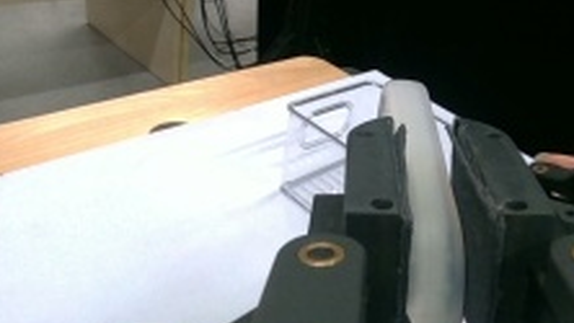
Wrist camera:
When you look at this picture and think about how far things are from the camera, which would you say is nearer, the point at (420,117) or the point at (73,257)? The point at (420,117)
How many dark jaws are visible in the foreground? Two dark jaws.
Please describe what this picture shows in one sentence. A dark gripper holds a pale, translucent, elongated object over a white-covered wooden table, with a wire-edged rack standing behind it.
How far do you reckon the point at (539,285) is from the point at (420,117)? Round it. 6 centimeters
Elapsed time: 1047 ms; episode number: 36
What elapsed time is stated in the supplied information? The stated elapsed time is 1047 ms.
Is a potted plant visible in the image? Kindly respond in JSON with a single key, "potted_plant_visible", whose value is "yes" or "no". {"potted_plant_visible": "no"}
